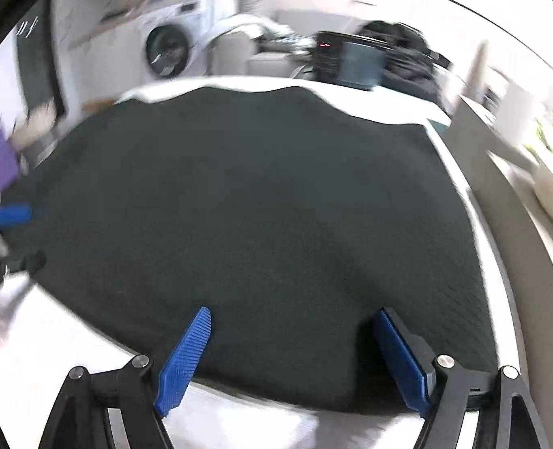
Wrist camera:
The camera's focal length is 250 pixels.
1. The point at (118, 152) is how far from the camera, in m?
About 0.24 meters.
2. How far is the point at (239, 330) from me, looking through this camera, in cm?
About 12 centimeters.
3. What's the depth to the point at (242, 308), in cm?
About 13 centimeters.
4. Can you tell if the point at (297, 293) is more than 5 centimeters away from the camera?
Yes.
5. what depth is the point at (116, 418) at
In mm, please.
About 80 millimeters.
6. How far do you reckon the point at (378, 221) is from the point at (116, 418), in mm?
About 216 millimeters.
